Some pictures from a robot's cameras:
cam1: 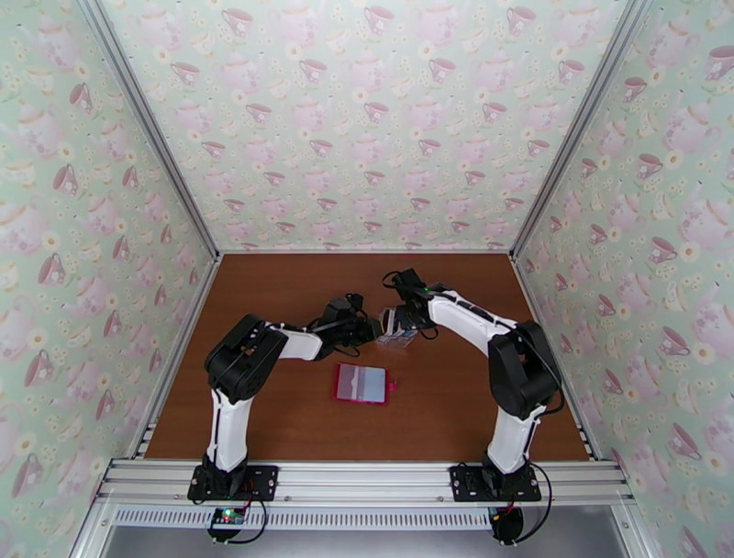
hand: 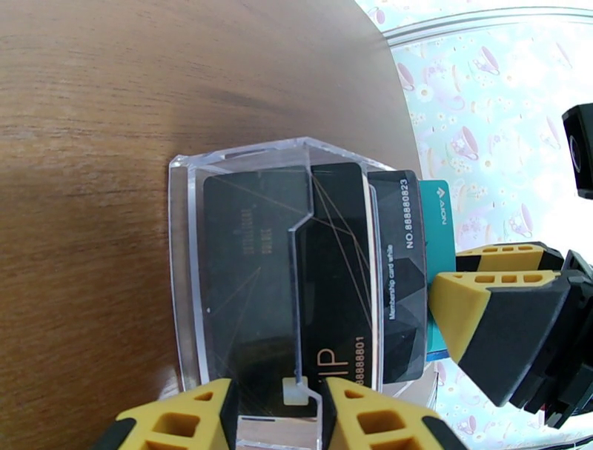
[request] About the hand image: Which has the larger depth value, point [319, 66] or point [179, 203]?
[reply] point [319, 66]
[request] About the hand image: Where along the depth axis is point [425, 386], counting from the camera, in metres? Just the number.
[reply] 0.449
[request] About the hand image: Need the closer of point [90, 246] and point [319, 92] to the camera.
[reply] point [90, 246]
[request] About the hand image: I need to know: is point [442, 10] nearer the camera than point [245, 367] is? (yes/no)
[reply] No
